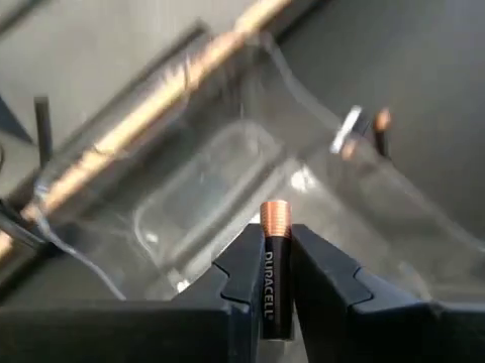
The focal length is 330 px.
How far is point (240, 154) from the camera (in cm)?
30.2
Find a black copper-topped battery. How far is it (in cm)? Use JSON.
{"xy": [273, 263], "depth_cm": 9.1}
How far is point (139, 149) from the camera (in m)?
0.297
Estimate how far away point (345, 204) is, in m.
0.286
